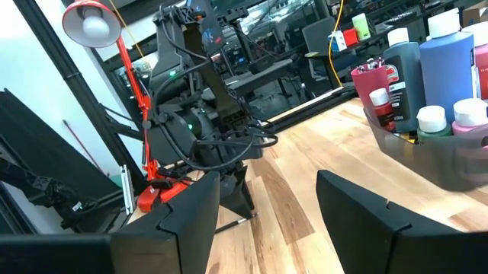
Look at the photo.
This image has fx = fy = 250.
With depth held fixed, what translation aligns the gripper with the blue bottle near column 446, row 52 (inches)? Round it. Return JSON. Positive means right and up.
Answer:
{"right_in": 8, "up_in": 2}
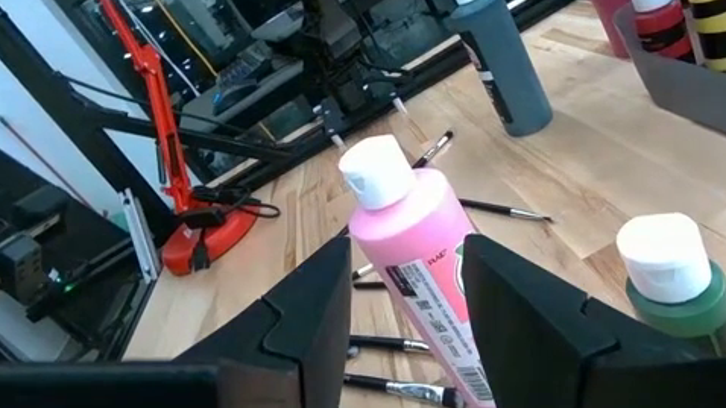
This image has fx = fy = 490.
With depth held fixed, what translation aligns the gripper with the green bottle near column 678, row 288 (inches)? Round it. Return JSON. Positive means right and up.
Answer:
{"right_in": 4, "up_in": -2}
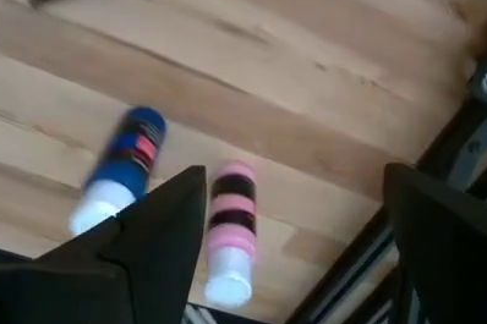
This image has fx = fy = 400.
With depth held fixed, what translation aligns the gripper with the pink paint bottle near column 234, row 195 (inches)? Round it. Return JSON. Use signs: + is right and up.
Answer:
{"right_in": -1, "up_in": -4}
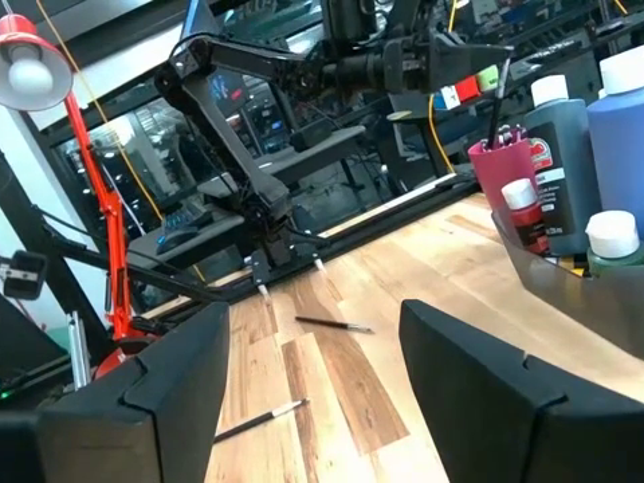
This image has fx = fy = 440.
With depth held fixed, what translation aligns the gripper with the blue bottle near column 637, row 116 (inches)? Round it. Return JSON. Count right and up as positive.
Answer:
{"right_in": 9, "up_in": 1}
